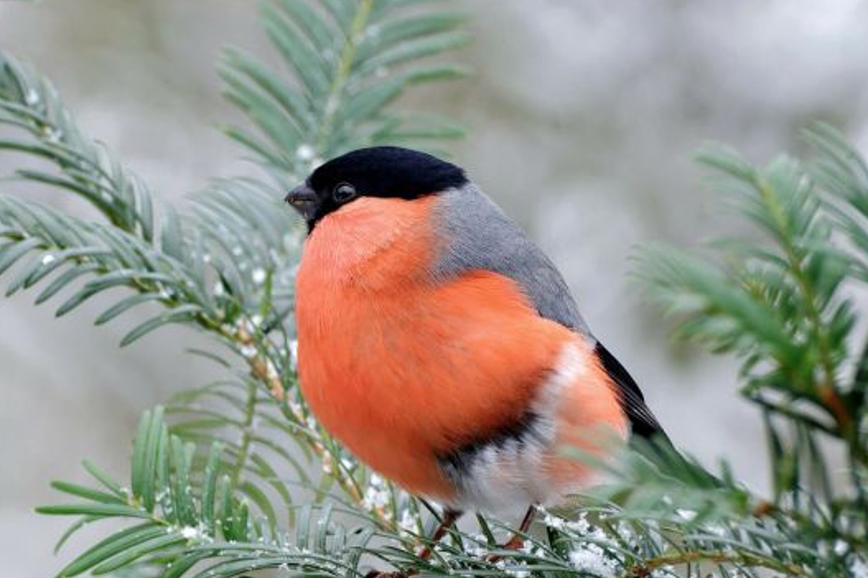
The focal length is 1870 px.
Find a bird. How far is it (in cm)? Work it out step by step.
Location: (450, 341)
Endpoints: (315, 170), (569, 496)
Apparent span = √((569 − 315)² + (496 − 170)²) = 413 px
Physical span ≈ 11.2 cm
Depth = focal length × physical span / apparent span = 1870 × 11.2 / 413 = 50.7 cm
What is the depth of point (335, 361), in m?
0.493
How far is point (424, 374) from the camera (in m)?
0.493
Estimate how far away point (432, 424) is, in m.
0.490
